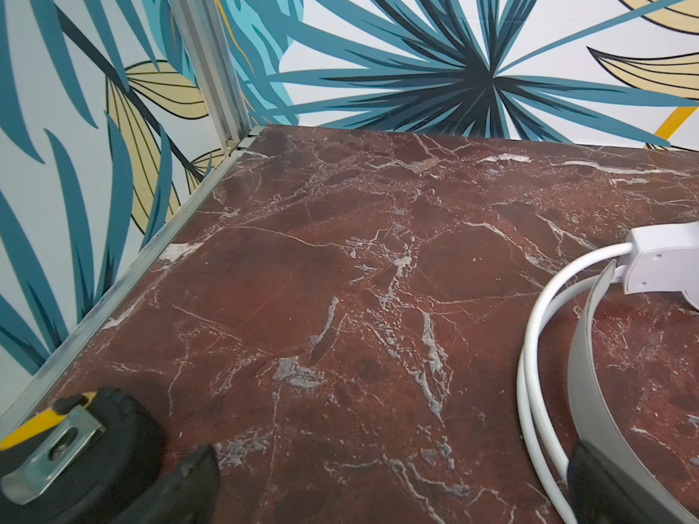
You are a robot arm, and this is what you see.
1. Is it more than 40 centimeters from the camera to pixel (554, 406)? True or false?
False.
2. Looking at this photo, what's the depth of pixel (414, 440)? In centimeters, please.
Around 18.4 centimeters.
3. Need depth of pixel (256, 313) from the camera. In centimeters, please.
Around 25.3 centimeters.
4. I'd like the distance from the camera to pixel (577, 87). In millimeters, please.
Around 349 millimeters.
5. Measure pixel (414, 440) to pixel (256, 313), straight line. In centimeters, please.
Around 13.2 centimeters.
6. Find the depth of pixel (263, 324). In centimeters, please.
Around 24.6 centimeters.
